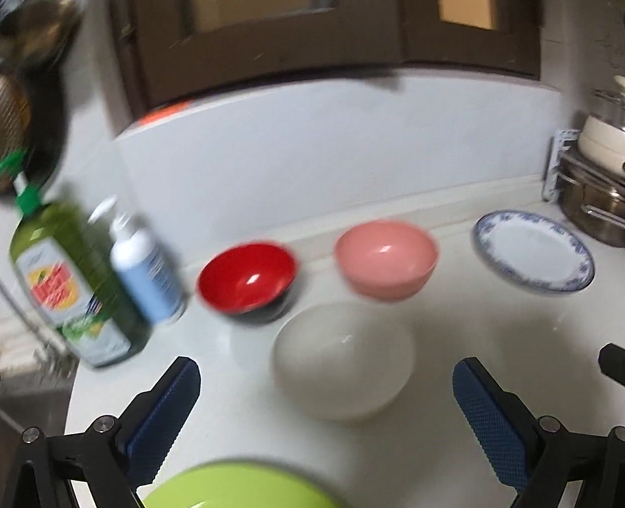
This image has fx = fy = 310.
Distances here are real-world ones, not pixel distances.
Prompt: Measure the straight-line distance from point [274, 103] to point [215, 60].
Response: Approx. 9.3 centimeters

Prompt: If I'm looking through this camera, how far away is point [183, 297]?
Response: Approx. 40.6 centimeters

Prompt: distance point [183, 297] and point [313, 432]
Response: Approx. 26.8 centimeters

